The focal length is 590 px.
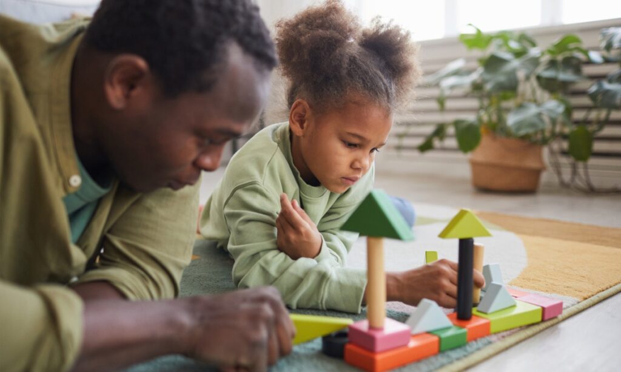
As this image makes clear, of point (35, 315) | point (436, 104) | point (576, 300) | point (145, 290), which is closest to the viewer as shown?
point (35, 315)

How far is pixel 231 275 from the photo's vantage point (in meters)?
1.18

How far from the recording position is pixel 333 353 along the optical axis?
2.57ft

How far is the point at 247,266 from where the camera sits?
100cm

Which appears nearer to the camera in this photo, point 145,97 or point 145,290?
point 145,97

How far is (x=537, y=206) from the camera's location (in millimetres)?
2342

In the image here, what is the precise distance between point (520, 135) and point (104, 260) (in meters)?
2.20

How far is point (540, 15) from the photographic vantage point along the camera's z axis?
3123mm

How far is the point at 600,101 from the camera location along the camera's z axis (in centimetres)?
242

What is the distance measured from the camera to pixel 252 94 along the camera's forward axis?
69cm

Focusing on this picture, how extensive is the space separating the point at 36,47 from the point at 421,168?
318 cm

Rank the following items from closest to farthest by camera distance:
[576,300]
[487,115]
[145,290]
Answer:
[145,290] < [576,300] < [487,115]

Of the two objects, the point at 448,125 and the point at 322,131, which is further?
the point at 448,125

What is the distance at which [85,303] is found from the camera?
23.6 inches

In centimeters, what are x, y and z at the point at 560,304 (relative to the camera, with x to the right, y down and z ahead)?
(41, 20, 97)

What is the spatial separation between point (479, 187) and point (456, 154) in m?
0.64

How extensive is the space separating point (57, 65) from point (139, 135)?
0.43 ft

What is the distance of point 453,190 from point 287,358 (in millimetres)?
2235

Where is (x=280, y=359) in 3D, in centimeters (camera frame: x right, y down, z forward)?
(-4, 23, 77)

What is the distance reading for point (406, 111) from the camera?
1312 mm

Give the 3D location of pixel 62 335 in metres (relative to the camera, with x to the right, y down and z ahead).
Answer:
(-0.21, 0.13, 0.51)

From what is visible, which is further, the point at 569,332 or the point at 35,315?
the point at 569,332

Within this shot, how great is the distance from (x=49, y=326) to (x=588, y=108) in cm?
282
